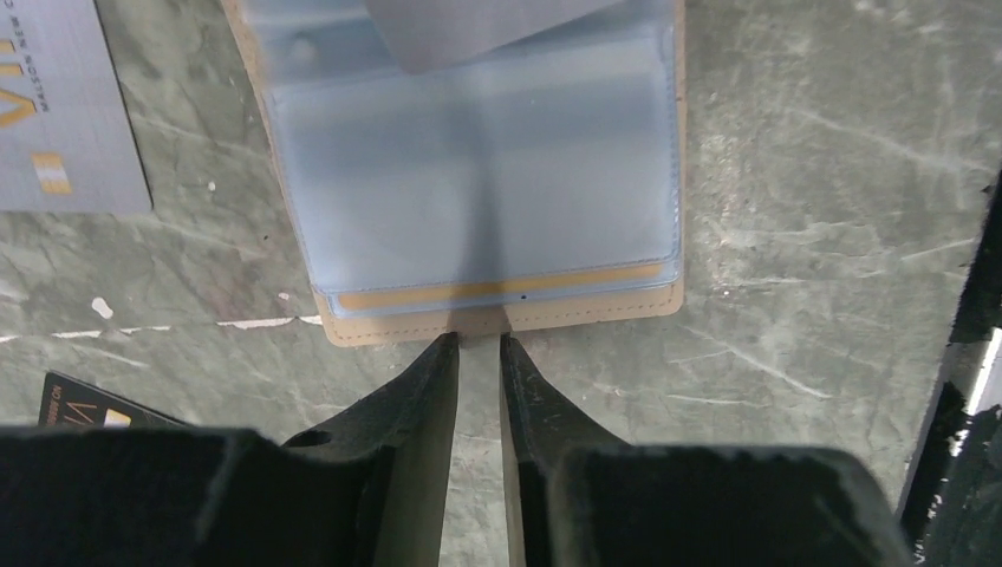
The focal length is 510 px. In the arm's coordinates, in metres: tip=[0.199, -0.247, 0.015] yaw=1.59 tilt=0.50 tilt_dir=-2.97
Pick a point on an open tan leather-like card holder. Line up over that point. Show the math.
Open tan leather-like card holder: at (508, 317)
Spot straight below the gripper: (480, 340)
Offset right in the picture ~ 0.008 m
Offset up in the picture ~ 0.009 m
Picture right, in the arm's axes = (cos(yaw), sin(yaw)) = (cos(1.59), sin(1.59)) = (-0.019, 1.000)
Picture up, in the arm's axes = (-sin(yaw), cos(yaw)) = (-1.000, -0.019)
Move = offset right * picture right + offset up * picture up = 0.008 * (-0.019, 1.000) + 0.009 * (-1.000, -0.019) = (-0.009, 0.008) m
New position = tip + move = (0.199, -0.247) + (-0.009, 0.008) = (0.190, -0.239) m
Distance to move = sqrt((-0.009)**2 + 0.008**2) = 0.012 m
Already lined up (within 0.02 m)? 0.012 < 0.02, so yes
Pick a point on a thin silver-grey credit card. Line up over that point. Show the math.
Thin silver-grey credit card: at (473, 24)
Spot straight below the gripper: (480, 340)
Offset right in the picture ~ 0.000 m
Offset up in the picture ~ 0.084 m
Picture right, in the arm's axes = (cos(yaw), sin(yaw)) = (cos(1.59), sin(1.59)) = (-0.019, 1.000)
Picture up, in the arm's axes = (-sin(yaw), cos(yaw)) = (-1.000, -0.019)
Move = offset right * picture right + offset up * picture up = 0.000 * (-0.019, 1.000) + 0.084 * (-1.000, -0.019) = (-0.084, -0.002) m
New position = tip + move = (0.199, -0.247) + (-0.084, -0.002) = (0.115, -0.249) m
Distance to move = sqrt((-0.084)**2 + (-0.002)**2) = 0.084 m
Already lined up (within 0.02 m)? 0.084 >= 0.02, so no
